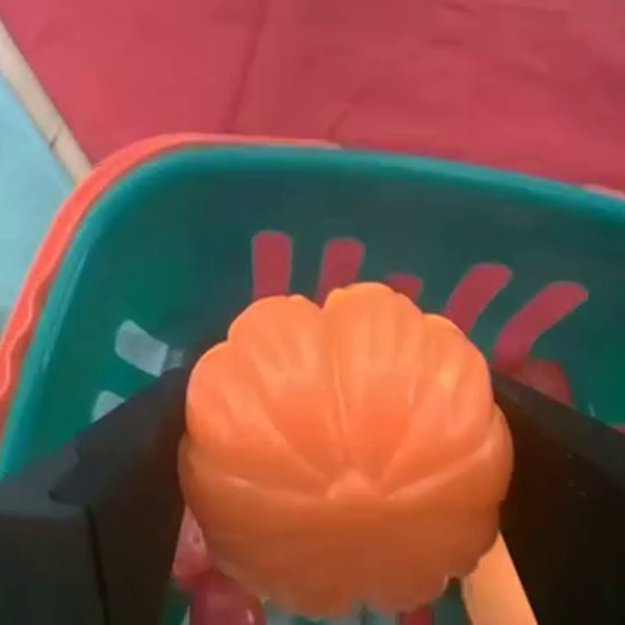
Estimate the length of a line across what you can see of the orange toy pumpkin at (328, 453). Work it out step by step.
Real size ~ 4.8 cm
Edges: (179, 453), (513, 453)
Size in pixels = 513 - 179 = 334 px
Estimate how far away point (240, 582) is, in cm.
7.9
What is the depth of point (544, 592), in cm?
7.2
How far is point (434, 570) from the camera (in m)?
0.076
